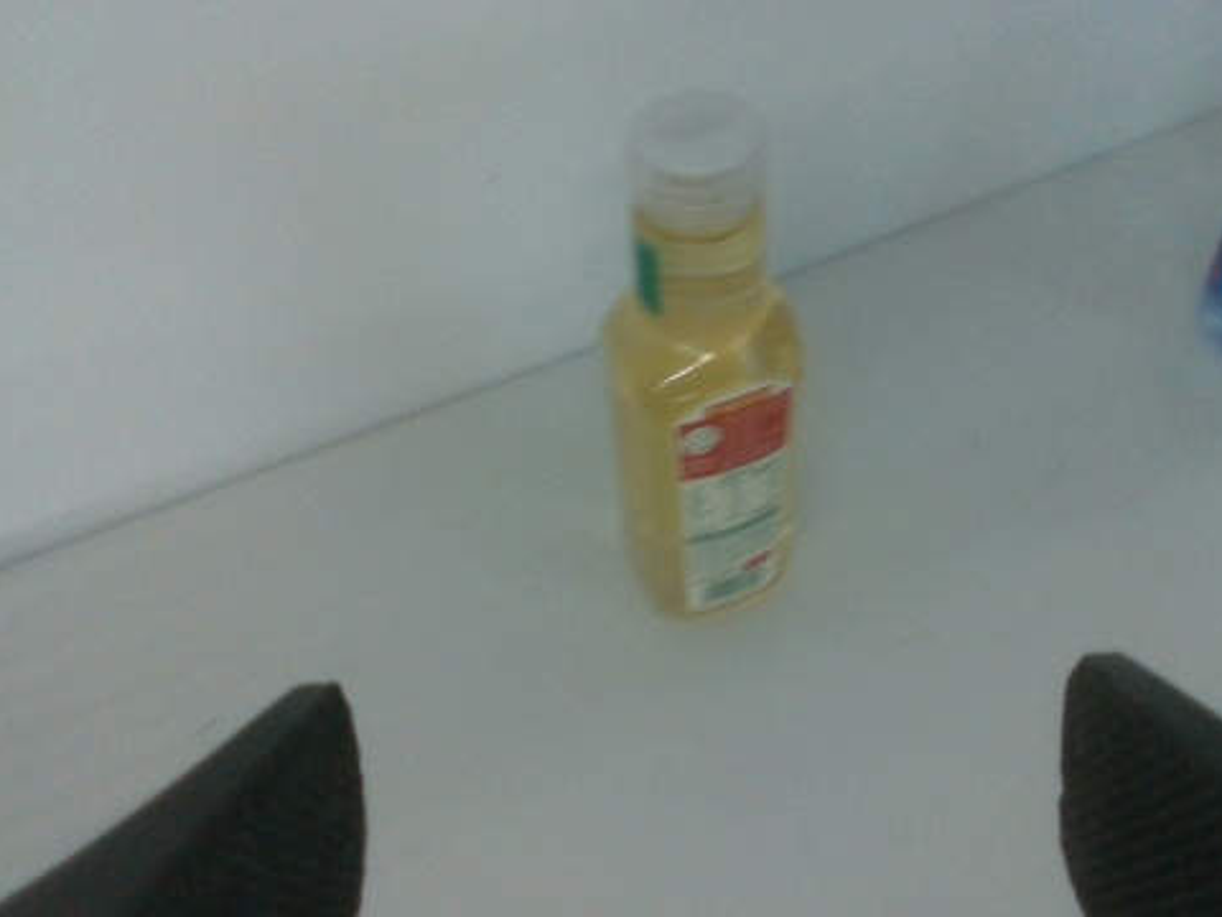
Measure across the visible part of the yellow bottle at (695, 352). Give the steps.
Actual size ≈ 6.1 cm
Endpoints: (609, 362), (797, 342)
Size in pixels = √((797 − 609)² + (362 − 342)²) = 189 px
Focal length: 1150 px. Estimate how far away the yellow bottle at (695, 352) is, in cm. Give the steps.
Depth = focal length × actual size ÷ size in pixels = 1150 × 6.1 ÷ 189 = 37.1 cm
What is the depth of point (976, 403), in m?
0.533
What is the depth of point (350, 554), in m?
0.496
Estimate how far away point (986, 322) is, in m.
0.568
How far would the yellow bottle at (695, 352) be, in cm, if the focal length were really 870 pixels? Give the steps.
Depth = focal length × actual size ÷ size in pixels = 870 × 6.1 ÷ 189 = 28.1 cm
